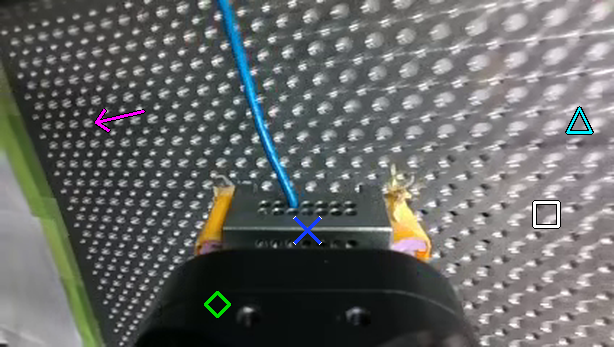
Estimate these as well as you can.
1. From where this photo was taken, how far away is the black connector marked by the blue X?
11.1 cm
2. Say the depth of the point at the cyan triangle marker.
24.5 cm
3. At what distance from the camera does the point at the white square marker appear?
27.1 cm
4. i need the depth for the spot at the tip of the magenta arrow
40.2 cm
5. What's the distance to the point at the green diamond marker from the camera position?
7.6 cm
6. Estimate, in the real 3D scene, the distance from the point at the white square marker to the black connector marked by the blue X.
21.9 cm
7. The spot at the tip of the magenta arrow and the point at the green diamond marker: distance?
37.9 cm
